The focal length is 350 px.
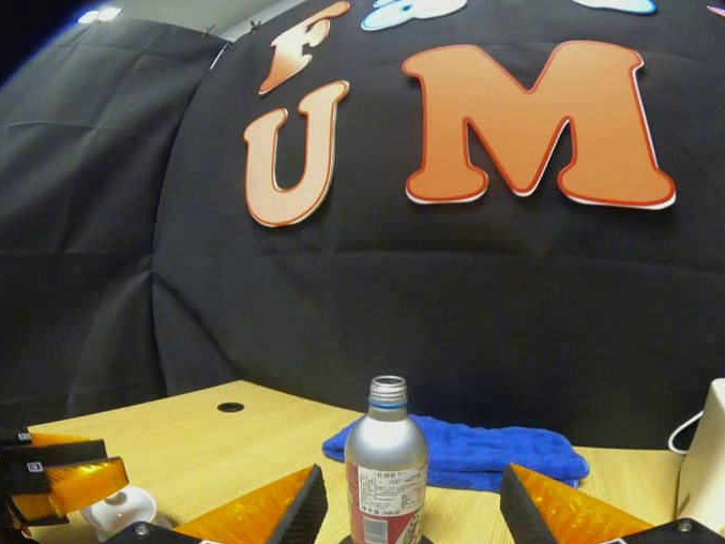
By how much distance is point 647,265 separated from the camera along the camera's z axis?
1.071 ft

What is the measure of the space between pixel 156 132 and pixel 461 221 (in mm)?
955

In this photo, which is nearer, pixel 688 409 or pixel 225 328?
pixel 688 409

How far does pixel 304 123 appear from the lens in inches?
23.87

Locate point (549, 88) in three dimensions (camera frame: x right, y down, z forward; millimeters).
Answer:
(237, -304, 359)

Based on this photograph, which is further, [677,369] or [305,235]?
[305,235]

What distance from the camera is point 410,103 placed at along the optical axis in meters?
0.49

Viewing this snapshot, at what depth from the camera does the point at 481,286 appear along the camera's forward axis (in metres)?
0.44

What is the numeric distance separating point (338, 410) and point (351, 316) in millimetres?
192

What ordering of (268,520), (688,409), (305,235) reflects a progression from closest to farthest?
(268,520)
(688,409)
(305,235)

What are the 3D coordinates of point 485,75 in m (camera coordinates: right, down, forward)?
(0.163, -0.342, 0.410)

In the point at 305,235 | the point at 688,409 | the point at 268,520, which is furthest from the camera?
the point at 305,235

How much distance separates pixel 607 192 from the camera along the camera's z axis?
0.33 meters

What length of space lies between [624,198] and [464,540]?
460 mm

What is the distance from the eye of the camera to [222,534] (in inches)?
2.84

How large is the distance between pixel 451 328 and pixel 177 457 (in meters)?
0.45

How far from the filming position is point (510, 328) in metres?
0.42

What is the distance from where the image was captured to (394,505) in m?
0.18

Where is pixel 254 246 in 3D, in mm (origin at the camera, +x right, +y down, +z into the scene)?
(-211, -60, 649)

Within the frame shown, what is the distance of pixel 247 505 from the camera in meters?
0.09

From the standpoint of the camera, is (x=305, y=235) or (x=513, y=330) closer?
(x=513, y=330)

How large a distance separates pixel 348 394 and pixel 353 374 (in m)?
0.05

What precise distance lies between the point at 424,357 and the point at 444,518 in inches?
10.77
